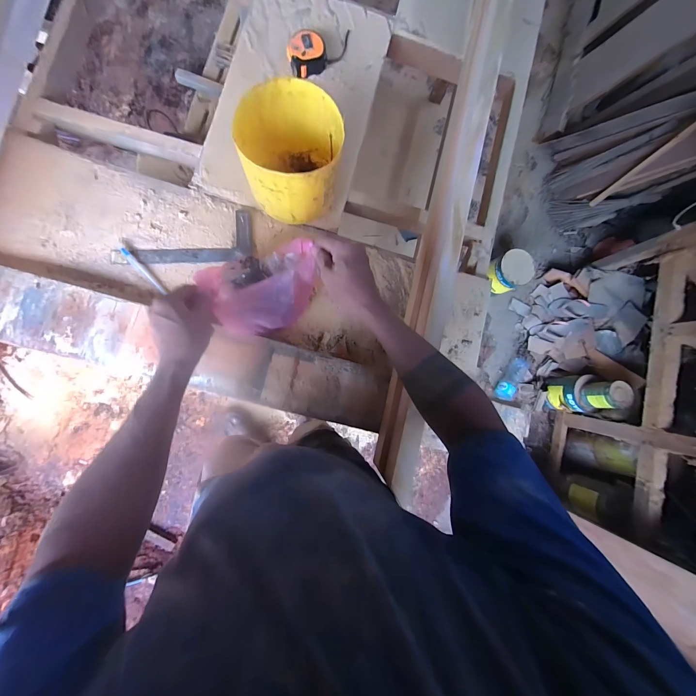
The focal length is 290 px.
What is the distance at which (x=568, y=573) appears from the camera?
0.669 ft

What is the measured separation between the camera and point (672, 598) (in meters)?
0.82

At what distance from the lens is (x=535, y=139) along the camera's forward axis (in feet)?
5.22

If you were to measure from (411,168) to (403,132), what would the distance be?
0.21 m

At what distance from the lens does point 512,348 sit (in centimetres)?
148.5

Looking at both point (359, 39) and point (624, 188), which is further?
point (624, 188)

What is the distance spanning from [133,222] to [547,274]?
5.737ft

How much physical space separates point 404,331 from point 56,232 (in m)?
0.64

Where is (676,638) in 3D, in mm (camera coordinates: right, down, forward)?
(925, 819, 827)

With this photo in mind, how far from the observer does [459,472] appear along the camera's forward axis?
348 millimetres

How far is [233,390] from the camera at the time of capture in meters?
0.52

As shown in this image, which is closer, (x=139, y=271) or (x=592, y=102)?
(x=139, y=271)

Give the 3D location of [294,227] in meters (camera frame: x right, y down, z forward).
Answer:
(-0.102, -0.233, 0.565)

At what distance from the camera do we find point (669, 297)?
111.8 centimetres

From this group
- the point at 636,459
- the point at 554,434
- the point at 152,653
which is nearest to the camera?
the point at 152,653

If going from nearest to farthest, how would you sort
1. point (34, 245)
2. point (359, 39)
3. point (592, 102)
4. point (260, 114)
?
point (260, 114) → point (34, 245) → point (359, 39) → point (592, 102)

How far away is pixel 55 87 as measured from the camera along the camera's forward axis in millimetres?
575

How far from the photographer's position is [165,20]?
140.2 centimetres

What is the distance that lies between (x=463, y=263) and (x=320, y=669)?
69.0cm

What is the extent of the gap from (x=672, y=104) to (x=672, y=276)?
74.2cm

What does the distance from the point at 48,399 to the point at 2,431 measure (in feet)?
0.69

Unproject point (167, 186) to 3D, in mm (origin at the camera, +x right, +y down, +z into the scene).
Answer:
(-351, -314, 570)

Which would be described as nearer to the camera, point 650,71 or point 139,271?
point 139,271
